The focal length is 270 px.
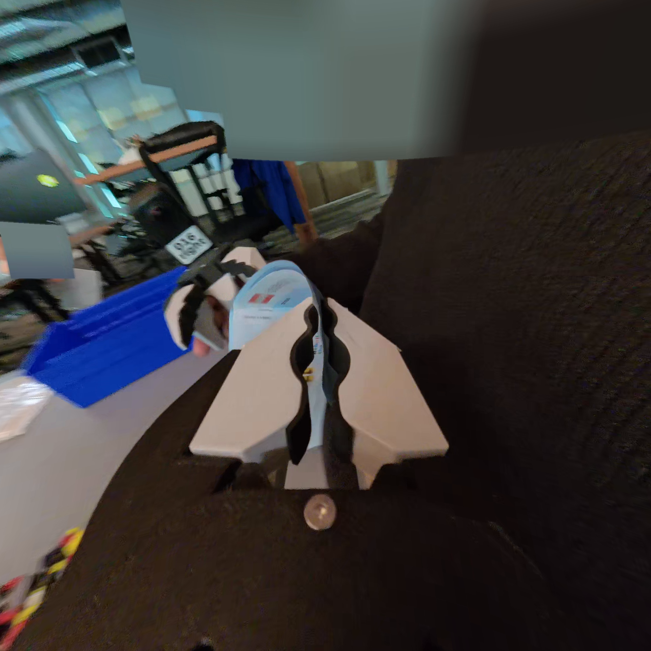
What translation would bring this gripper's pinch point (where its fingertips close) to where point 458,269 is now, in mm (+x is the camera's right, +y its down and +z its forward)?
(81, -19, 13)

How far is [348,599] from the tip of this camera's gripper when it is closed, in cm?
12.5

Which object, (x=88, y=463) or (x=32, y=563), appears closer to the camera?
(x=32, y=563)

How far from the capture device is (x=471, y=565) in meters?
0.044

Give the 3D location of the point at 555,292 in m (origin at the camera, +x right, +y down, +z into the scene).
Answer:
(0.095, -0.014, 0.113)

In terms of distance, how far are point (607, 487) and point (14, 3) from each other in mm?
5525

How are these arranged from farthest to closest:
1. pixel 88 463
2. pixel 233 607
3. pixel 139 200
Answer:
pixel 88 463
pixel 139 200
pixel 233 607

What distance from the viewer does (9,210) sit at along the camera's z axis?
438.8 centimetres

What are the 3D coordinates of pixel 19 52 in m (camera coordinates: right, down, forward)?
(-3.915, -3.490, 3.494)

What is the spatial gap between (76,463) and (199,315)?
0.317 meters

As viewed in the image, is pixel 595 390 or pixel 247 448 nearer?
pixel 247 448

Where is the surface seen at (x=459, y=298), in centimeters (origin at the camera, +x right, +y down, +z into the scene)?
(8.1, -1.6, 16.4)

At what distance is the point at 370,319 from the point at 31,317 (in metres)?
5.050

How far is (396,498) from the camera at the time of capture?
0.052m

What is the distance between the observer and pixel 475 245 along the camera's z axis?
0.504 feet

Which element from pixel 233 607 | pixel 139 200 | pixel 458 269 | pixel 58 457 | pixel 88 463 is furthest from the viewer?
pixel 58 457

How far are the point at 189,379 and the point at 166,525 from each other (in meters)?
0.453

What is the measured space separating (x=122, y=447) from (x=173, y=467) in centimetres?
41.6

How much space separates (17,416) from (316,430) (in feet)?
1.988

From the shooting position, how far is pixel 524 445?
0.128 metres

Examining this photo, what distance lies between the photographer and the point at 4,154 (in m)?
4.156

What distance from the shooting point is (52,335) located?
0.512 meters

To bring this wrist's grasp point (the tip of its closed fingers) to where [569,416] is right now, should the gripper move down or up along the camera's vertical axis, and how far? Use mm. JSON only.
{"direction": "down", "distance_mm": 51}

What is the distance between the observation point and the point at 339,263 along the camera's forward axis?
1.283 ft

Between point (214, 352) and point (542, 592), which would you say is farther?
point (214, 352)

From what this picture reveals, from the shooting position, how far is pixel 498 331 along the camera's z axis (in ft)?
0.456

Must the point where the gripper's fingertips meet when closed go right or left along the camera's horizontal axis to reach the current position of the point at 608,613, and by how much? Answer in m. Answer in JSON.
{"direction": "right", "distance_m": 0.105}
